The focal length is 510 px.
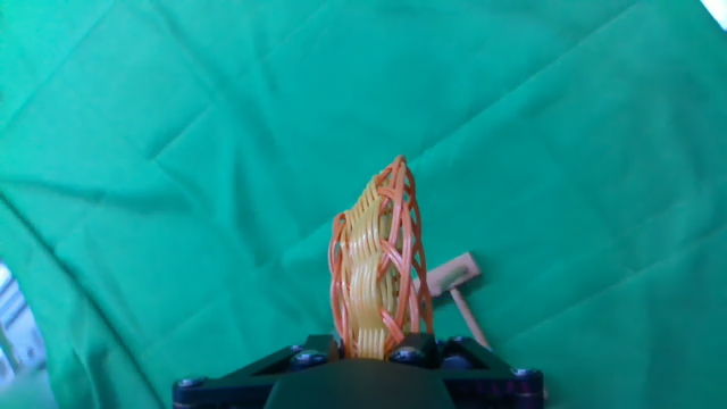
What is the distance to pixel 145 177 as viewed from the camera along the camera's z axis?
1.997 ft

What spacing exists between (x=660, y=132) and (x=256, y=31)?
1.287ft

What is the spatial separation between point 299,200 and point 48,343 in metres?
0.406

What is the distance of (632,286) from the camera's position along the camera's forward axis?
1.387 feet

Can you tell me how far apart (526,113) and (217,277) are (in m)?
0.372

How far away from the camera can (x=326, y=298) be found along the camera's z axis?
0.529 meters

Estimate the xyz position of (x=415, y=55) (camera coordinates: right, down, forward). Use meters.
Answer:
(0.045, -0.135, 0.478)

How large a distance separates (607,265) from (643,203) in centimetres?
5.8

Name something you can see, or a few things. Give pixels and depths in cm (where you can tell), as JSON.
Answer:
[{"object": "dish", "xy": [375, 273]}, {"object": "rack", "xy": [457, 283], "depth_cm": 46.7}]

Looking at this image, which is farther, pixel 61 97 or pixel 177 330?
pixel 61 97

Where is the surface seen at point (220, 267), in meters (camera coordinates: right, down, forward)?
(-0.164, 0.076, 0.577)

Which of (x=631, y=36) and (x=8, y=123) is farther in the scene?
(x=8, y=123)

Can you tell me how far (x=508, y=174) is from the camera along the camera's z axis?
0.453 meters

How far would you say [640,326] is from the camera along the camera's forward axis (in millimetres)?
422

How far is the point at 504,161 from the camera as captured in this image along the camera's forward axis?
45.4 centimetres

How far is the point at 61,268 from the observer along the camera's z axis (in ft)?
2.186

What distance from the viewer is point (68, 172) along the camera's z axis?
65.5 cm

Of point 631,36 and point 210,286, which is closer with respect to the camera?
point 631,36
